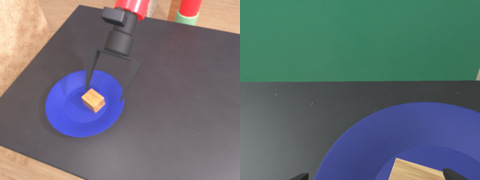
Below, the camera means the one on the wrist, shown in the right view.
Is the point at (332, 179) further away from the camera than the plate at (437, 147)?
no
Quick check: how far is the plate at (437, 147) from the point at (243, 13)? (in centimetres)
My estimate is 60.0 centimetres.
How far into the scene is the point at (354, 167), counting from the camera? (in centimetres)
I'd say 23.4 centimetres.
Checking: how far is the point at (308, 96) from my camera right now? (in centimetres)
About 33.5 centimetres from the camera.
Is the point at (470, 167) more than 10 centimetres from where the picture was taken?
yes
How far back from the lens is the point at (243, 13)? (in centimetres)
About 64.5 centimetres.
